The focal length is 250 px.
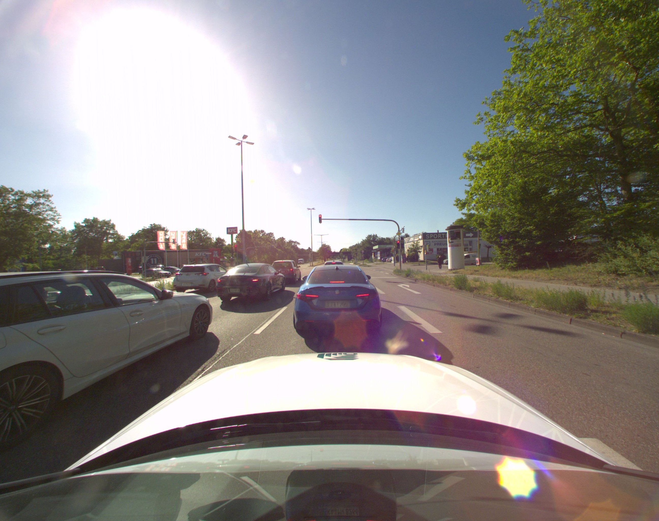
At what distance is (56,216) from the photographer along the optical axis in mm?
22797

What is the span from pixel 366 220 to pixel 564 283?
16.5 metres

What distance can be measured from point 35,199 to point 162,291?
29538mm

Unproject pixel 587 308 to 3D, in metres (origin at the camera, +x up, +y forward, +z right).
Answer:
(-1.21, 6.07, 6.25)

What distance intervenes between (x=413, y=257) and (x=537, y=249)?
1586 inches

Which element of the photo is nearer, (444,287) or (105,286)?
(105,286)

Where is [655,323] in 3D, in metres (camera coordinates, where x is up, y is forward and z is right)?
(-1.15, 4.47, 5.83)

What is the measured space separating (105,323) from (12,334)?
782mm

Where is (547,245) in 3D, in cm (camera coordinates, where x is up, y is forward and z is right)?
(79, 1439, 1247)

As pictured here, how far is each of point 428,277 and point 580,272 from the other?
675 cm

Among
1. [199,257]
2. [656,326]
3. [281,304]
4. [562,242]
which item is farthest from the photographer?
[199,257]

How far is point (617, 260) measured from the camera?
958 cm

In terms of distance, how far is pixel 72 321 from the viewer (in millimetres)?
2609

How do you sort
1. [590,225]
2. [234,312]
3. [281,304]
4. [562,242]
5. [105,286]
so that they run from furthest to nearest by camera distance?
[562,242] → [590,225] → [281,304] → [234,312] → [105,286]

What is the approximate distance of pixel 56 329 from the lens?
2428mm

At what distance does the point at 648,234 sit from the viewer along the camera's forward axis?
29.3 ft

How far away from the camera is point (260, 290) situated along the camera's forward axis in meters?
8.99

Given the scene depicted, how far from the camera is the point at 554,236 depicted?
43.0 feet

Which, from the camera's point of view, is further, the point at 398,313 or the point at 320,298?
the point at 398,313

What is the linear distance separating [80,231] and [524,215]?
103811 mm

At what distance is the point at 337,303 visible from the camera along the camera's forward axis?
4.71m

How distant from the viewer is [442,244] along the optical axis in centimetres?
5492

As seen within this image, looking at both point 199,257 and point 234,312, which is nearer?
point 234,312
